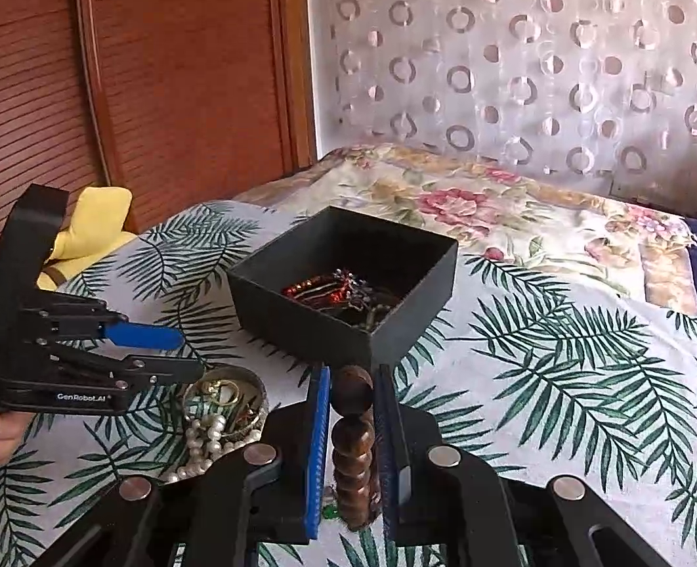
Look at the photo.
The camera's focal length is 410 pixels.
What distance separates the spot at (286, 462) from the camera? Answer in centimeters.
It's about 8.1 centimeters away.
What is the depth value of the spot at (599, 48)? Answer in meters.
Depth: 1.375 meters.
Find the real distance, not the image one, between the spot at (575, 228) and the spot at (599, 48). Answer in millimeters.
Best guess: 1131 millimeters.
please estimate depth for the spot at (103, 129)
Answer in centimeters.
78.5 centimeters, roughly.
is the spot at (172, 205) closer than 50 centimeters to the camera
No.
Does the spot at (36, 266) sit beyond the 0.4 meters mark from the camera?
No.
